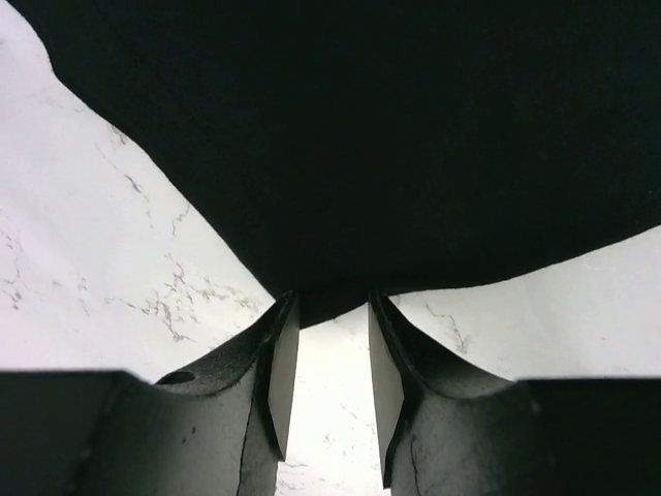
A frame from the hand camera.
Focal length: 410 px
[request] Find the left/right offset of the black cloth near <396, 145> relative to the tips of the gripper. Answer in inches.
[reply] Right by 0.7 in
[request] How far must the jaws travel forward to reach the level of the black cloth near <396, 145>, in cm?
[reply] 1.6 cm
